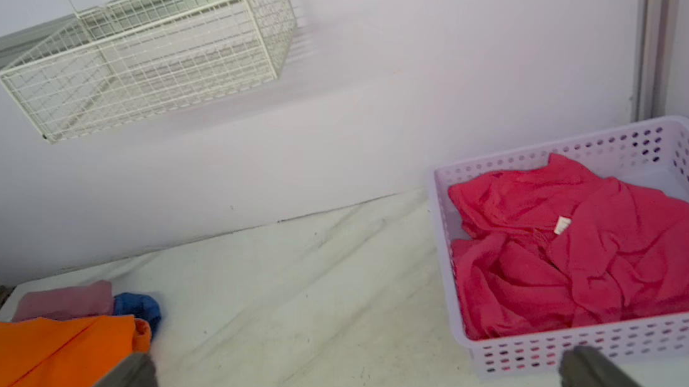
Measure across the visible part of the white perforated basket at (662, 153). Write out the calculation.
Actual size ≈ 27.2 cm
Opposite edges: (631, 124), (658, 356)
Size in the image = √((658 − 631)² + (356 − 124)²) = 234 px
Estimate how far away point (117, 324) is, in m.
0.556
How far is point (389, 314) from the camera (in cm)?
54.0
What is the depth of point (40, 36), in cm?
54.2
